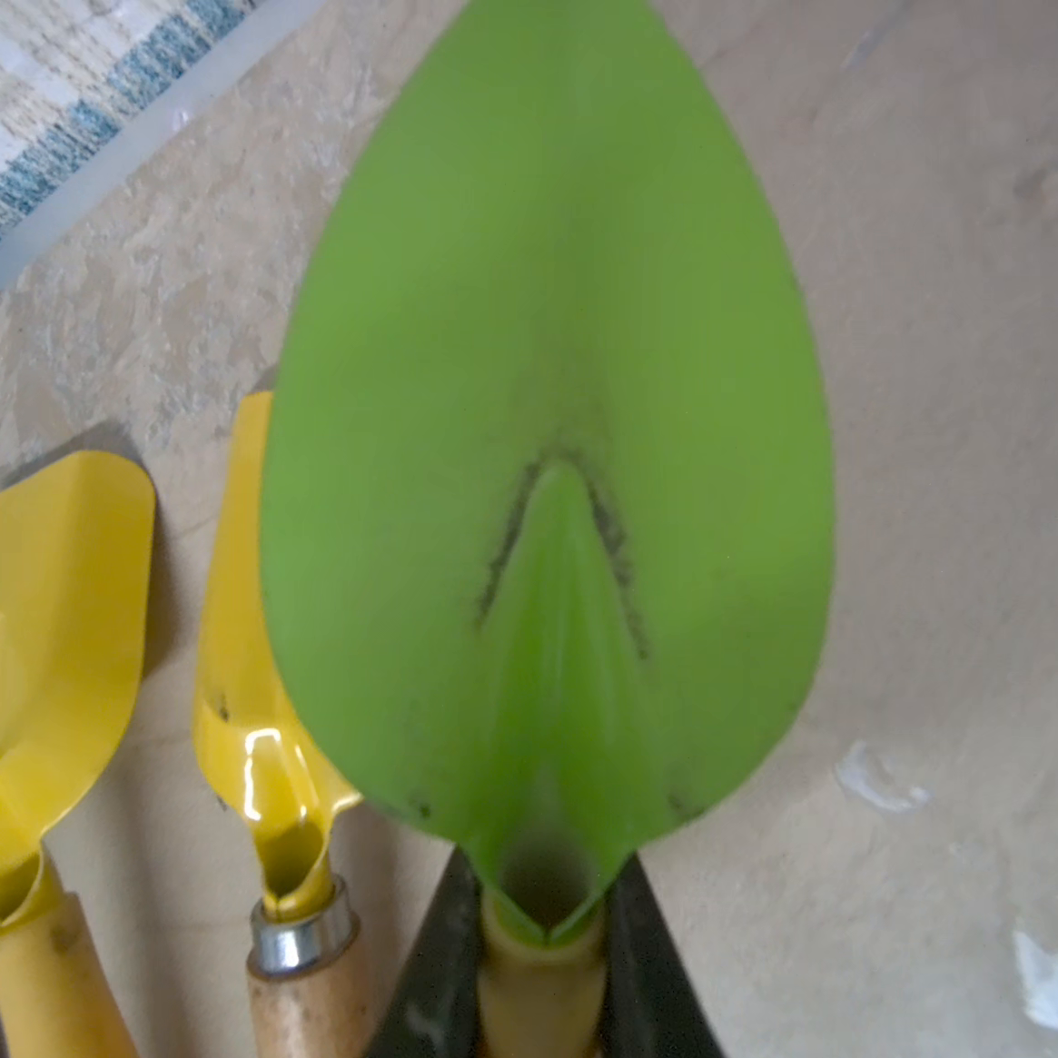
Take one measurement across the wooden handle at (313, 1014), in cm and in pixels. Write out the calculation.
Actual size ≈ 2.2 cm
Endpoints: (251, 1021), (372, 1008)
Apparent size = √((372 − 251)² + (1021 − 1008)²) = 122 px
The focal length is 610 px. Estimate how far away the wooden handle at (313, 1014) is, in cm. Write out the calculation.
Depth = focal length × actual size ÷ apparent size = 610 × 2.2 ÷ 122 = 11.0 cm
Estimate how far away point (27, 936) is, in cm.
13.3
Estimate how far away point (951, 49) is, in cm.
11.4
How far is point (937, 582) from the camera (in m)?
0.11
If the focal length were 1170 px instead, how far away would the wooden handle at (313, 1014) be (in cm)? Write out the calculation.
Depth = focal length × actual size ÷ apparent size = 1170 × 2.2 ÷ 122 = 21.1 cm
